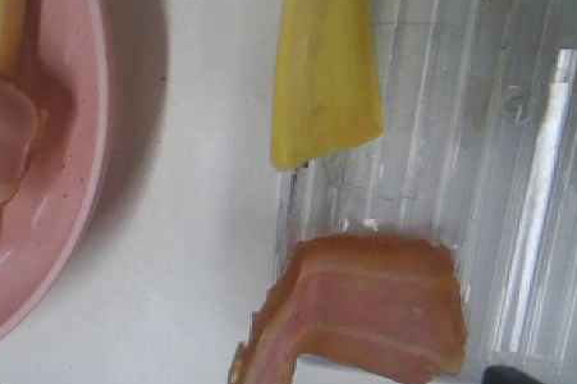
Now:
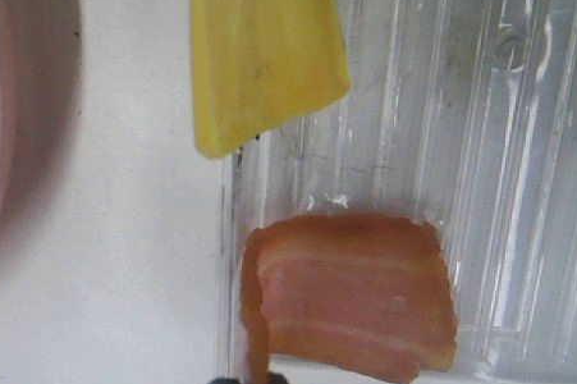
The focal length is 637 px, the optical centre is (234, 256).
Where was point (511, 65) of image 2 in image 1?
[517, 119]
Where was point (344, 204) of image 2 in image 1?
[374, 227]
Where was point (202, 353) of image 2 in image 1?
hidden
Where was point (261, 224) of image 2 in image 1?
[303, 239]
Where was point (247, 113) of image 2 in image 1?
[305, 141]
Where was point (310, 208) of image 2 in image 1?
[344, 229]
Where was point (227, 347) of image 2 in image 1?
hidden
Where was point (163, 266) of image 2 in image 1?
[217, 273]
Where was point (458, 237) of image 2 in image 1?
[470, 260]
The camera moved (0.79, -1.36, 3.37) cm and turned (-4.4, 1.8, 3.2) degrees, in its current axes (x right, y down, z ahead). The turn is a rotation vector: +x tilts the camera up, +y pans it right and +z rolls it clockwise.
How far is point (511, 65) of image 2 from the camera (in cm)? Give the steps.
In image 1: (517, 119)
Lens distortion: small
With the camera's turn undone = (517, 119) rotated by (4.4, -1.8, -3.2) degrees = (489, 54)
Shift in x = 489 − 511 = -22 px
Pixels from centre = 489 − 234 = 255 px
Depth = (focal length × move right − pixels from centre × move ahead) / shift = (637 × 0.79 − 255 × 3.37) / (-22) = (503.23 − 859.35) / (-22) = -356.12 / (-22) = 16.2 cm
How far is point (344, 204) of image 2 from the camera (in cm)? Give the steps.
In image 1: (374, 227)
Lens distortion: small
With the camera's turn undone = (374, 227) rotated by (4.4, -1.8, -3.2) degrees = (351, 171)
Shift in y = 171 − 204 = -33 px
Pixels from centre = 171 − 256 = -85 px
Depth = (focal length × move down − pixels from centre × move ahead) / shift = (637 × (-1.36) − (-85) × 3.37) / (-33) = (-866.32 − (-286.45)) / (-33) = -579.87 / (-33) = 17.6 cm
